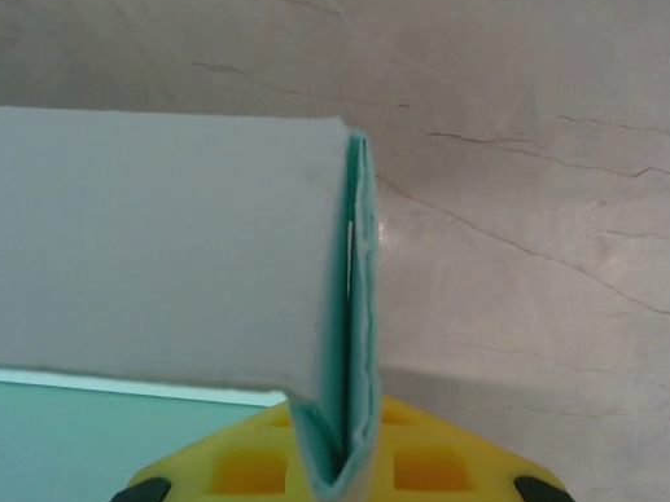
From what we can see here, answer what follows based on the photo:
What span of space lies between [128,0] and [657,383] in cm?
17.1

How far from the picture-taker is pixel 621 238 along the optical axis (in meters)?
0.12

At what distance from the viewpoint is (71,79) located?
10.9 cm

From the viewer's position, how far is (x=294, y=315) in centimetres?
6.4

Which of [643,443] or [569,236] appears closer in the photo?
[569,236]

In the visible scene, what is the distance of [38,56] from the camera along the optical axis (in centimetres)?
10.6

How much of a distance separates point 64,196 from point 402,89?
69 millimetres

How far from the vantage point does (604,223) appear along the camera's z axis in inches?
4.83

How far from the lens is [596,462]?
0.17 metres

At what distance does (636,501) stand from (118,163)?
202 millimetres

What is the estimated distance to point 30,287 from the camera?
2.64 inches

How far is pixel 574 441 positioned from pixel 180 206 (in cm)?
15.2

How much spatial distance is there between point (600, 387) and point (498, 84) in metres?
0.10

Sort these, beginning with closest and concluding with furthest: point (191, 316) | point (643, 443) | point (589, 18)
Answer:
point (191, 316), point (589, 18), point (643, 443)

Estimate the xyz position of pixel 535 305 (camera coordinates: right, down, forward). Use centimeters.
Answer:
(5.4, 1.5, 13.7)

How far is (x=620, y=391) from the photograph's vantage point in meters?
0.15

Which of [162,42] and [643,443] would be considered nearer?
[162,42]

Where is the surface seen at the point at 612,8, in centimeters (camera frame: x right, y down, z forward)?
(5.4, -4.7, 9.7)

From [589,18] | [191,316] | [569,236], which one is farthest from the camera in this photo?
[569,236]

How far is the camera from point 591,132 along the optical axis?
11.1 centimetres

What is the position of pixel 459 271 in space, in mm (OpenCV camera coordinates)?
(32, 5, 132)

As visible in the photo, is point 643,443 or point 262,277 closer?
point 262,277

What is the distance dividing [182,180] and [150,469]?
0.132ft
